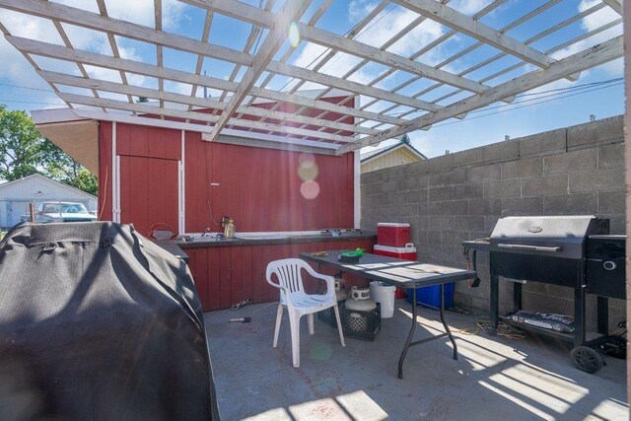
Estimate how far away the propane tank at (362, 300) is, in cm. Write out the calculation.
Opposite edges: (344, 303), (376, 303)
Physical size ≈ 34.2 cm
Size in pixels = 376 − 344 = 32 px
Focal length ≈ 300 px
Depth = focal length × physical size / size in pixels = 300 × 34.2 / 32 = 320.6 cm
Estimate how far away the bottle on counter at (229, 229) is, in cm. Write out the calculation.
Opposite edges: (230, 218), (230, 238)
Physical size ≈ 30.5 cm
Size in pixels = 238 − 218 = 20 px
Depth = focal length × physical size / size in pixels = 300 × 30.5 / 20 = 457.5 cm
